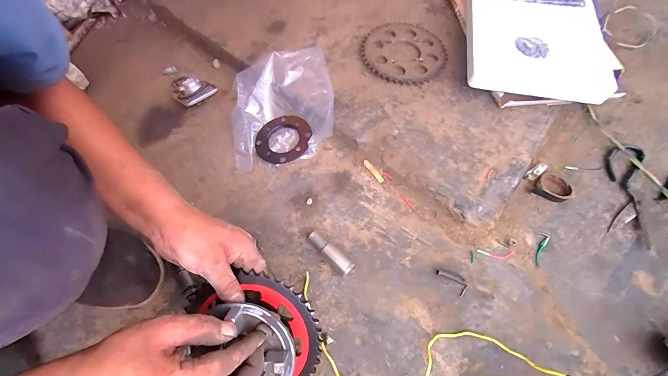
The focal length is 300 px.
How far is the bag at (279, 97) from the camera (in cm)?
54.4
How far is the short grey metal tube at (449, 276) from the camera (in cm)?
43.5
